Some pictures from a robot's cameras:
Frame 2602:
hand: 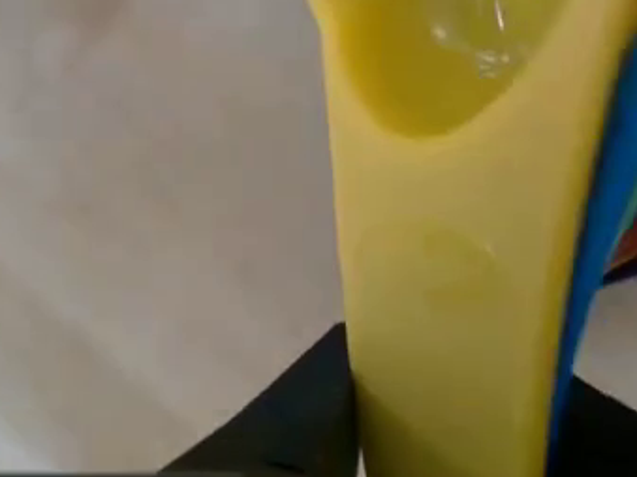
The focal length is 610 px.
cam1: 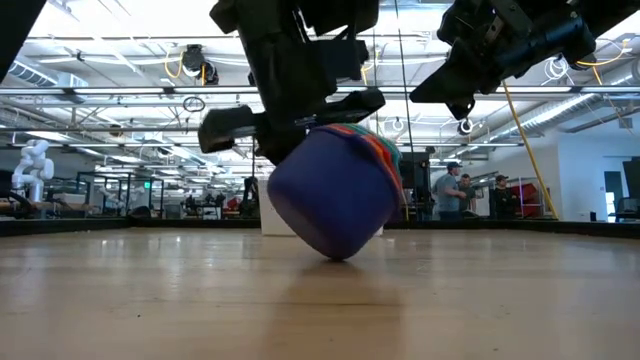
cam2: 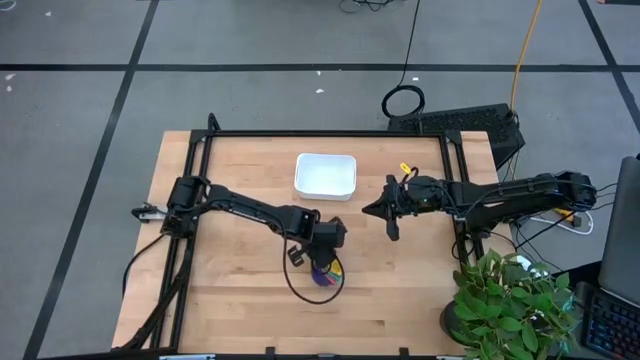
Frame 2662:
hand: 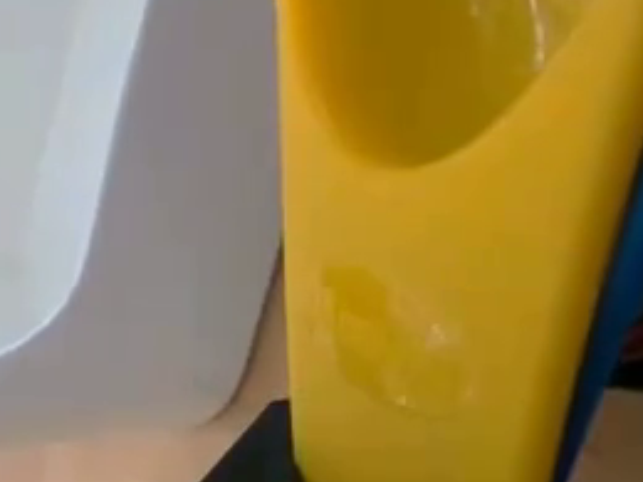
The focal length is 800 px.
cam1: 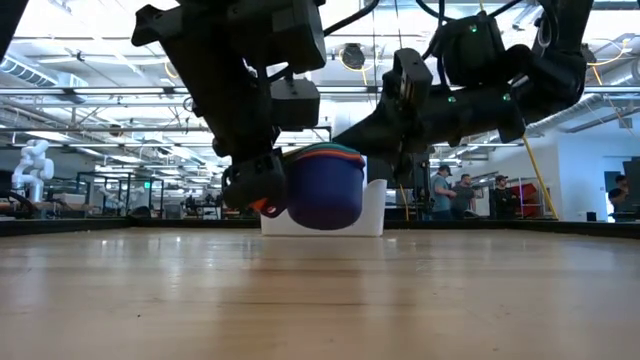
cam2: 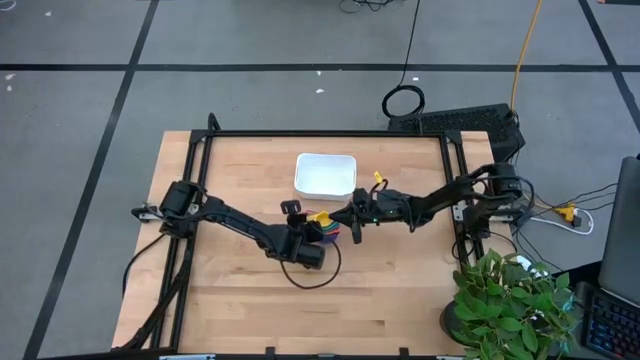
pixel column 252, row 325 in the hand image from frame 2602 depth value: 16 centimetres
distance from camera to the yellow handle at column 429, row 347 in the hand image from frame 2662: 6 centimetres
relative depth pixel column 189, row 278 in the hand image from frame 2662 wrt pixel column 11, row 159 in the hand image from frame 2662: -10 centimetres
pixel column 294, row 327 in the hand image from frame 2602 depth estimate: 16 centimetres
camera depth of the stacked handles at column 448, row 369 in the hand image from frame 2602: 7 centimetres
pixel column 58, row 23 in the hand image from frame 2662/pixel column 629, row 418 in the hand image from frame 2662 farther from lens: pixel column 58, row 23 in the hand image from frame 2662
